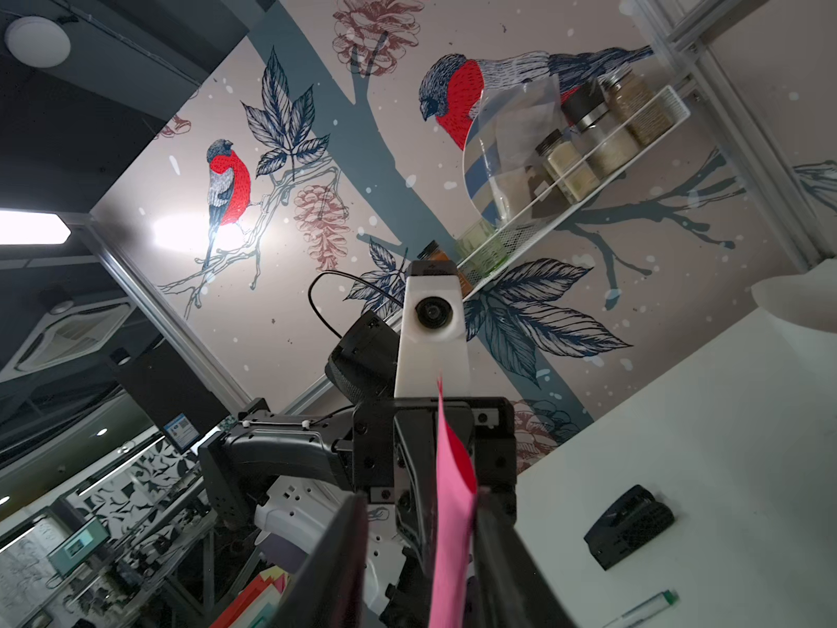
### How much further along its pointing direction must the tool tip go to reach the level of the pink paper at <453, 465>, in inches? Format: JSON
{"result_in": 0.4}

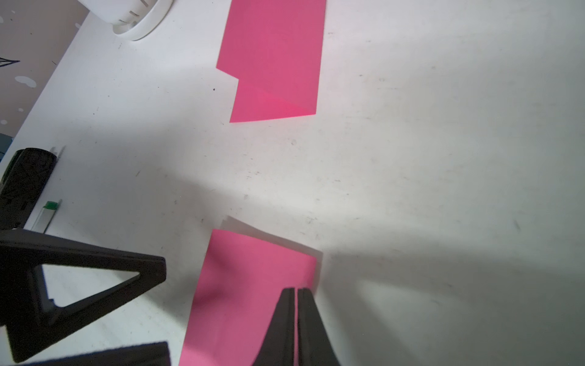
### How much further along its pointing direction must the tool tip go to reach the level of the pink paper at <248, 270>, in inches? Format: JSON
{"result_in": 1.1}

